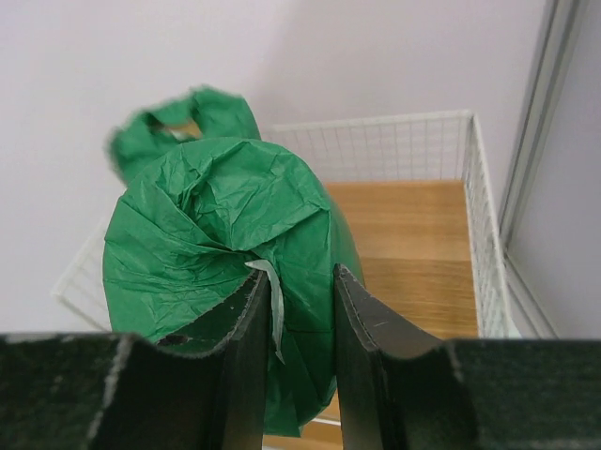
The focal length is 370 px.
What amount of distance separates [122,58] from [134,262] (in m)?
0.387

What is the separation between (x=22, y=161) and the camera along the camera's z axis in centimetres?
51.5

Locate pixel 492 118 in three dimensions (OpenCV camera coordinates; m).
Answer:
(0.285, -0.166, 0.553)

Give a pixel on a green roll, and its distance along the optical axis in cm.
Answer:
(225, 253), 13.7 cm

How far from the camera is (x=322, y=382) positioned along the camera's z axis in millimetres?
129

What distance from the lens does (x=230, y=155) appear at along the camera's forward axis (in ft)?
0.446

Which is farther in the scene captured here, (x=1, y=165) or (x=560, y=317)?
(x=560, y=317)

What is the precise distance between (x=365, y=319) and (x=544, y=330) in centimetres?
71.5

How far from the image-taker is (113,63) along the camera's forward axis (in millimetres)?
432

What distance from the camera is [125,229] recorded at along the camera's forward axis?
0.141m

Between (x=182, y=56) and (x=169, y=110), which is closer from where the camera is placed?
(x=169, y=110)

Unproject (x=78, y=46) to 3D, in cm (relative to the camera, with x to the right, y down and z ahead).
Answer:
(-25.9, -20.8, 41.4)

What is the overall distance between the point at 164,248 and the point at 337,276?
0.218ft

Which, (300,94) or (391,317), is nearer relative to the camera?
(391,317)

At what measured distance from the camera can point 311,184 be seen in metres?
0.132

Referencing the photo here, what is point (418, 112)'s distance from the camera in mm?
530

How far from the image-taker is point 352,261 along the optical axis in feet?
0.523

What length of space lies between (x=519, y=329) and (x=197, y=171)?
701mm
